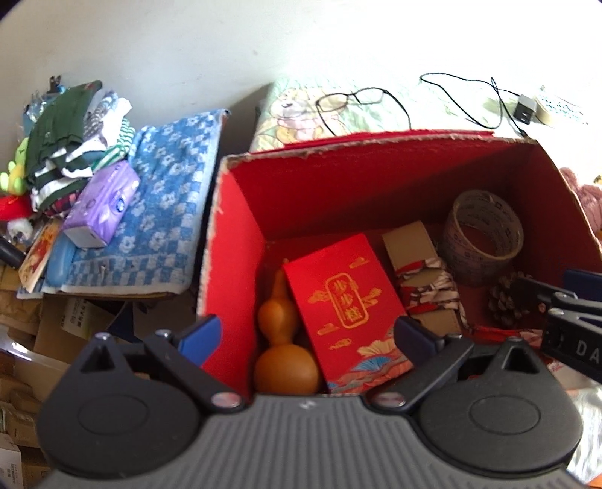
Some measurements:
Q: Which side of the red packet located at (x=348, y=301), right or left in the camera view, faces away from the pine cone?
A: left
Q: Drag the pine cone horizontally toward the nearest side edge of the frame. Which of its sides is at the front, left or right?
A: right
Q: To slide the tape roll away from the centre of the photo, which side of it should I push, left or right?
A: left
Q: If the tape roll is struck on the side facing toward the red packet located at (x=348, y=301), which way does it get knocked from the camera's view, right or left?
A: right
